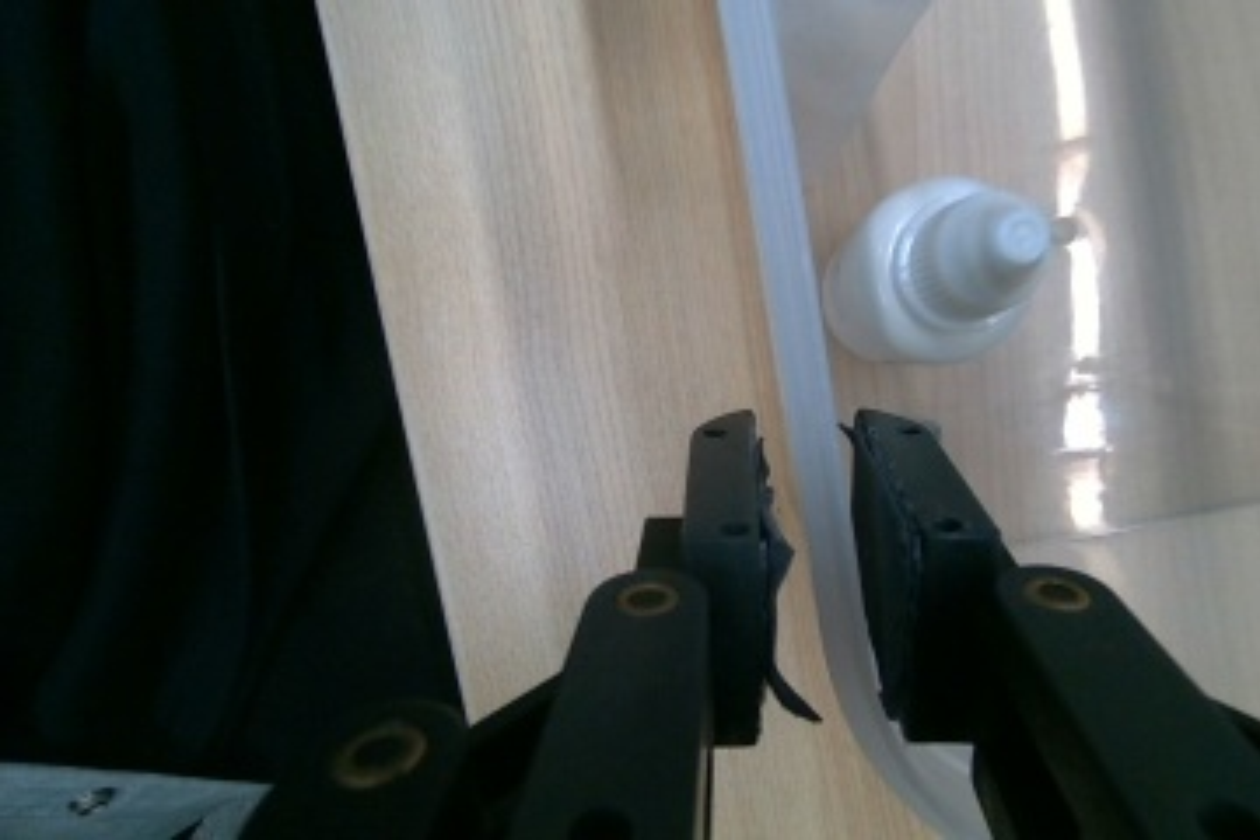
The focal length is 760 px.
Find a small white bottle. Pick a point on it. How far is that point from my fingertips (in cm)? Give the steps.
Where the fingertips would meet: pixel (800, 464), depth ≈ 11.2 cm
Small white bottle: pixel (929, 278), depth ≈ 10.7 cm
Ahead = object depth - fingertip depth = 10.7 - 11.2 = -0.5 cm
Right of the fingertips ≈ 1.8 cm
Down from the fingertips ≈ -2.6 cm
Distance = sqrt(ahead^2 + right^2 + down^2) = sqrt((-0.5)^2 + 1.8^2 + (-2.6)^2) = 3.2 cm
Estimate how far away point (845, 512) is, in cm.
9.0
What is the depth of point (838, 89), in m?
0.171
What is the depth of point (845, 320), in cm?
14.5
